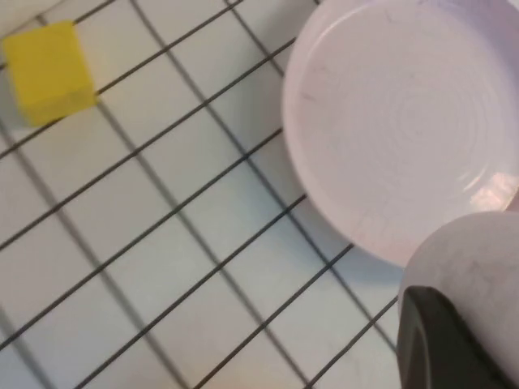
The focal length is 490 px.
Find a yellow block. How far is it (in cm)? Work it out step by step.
Location: (48, 72)
Opposite edges: (11, 85), (85, 61)
Span in pixels = √((85 - 11)² + (85 - 61)²) = 78 px
True span ≈ 4.4 cm
Depth = focal length × true span / span in pixels = 490 × 4.4 / 78 = 27.6 cm
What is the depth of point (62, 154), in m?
0.31
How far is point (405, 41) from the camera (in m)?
0.35
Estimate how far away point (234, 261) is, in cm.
31.7
